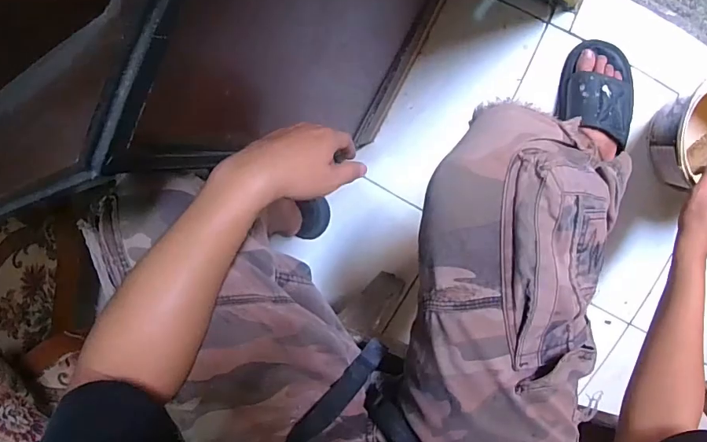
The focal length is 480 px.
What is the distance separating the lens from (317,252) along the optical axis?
3.118 feet

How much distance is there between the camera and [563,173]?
328 mm

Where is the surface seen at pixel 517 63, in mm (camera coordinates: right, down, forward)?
(291, -267, 778)

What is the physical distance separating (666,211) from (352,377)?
25.13 inches

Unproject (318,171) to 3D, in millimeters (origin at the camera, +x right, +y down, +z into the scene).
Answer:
(-30, -42, 409)

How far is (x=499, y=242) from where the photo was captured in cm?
32.9

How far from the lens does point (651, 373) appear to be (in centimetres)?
43.2

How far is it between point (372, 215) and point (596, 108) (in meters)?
0.456

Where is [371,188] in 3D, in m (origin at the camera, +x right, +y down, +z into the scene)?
(0.034, -0.061, 0.910)

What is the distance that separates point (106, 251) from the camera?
0.420 m

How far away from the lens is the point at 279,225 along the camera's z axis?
819 millimetres

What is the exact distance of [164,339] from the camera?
0.355 m

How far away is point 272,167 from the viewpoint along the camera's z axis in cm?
38.1

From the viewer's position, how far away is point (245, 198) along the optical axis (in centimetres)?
37.0
